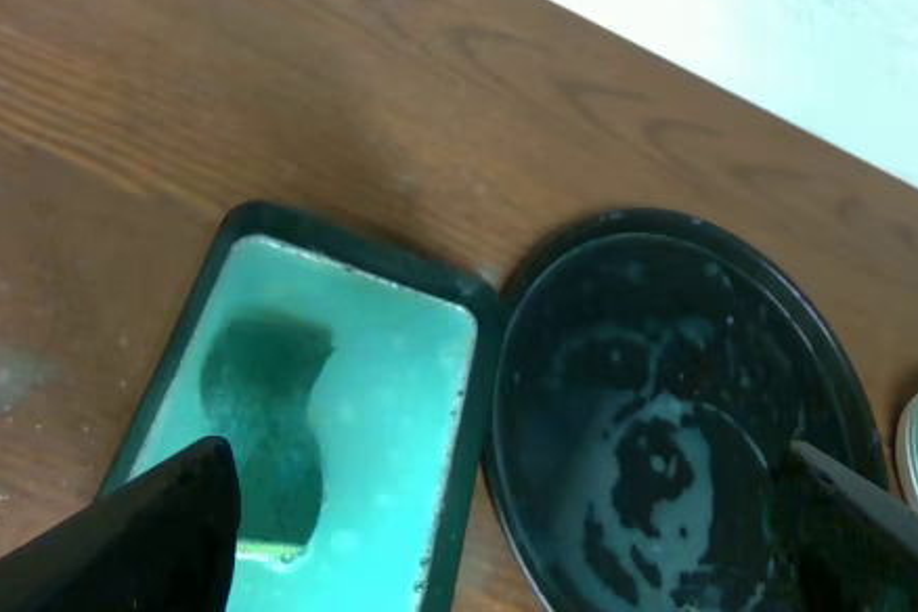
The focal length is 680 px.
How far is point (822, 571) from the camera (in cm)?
8.2
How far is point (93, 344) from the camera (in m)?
0.378
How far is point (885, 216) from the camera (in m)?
0.741
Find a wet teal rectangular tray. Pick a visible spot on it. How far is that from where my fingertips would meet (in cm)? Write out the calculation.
Where the fingertips would meet: at (496, 476), depth ≈ 9.5 cm
Wet teal rectangular tray: at (328, 361), depth ≈ 42.2 cm
Forward = object depth − fingertip depth = 42.2 − 9.5 = 32.7 cm
Right of the fingertips ≈ -10.8 cm
Down from the fingertips ≈ 4.5 cm
Distance = √(forward² + right² + down²) = √(32.7² + (-10.8)² + 4.5²) = 34.7 cm
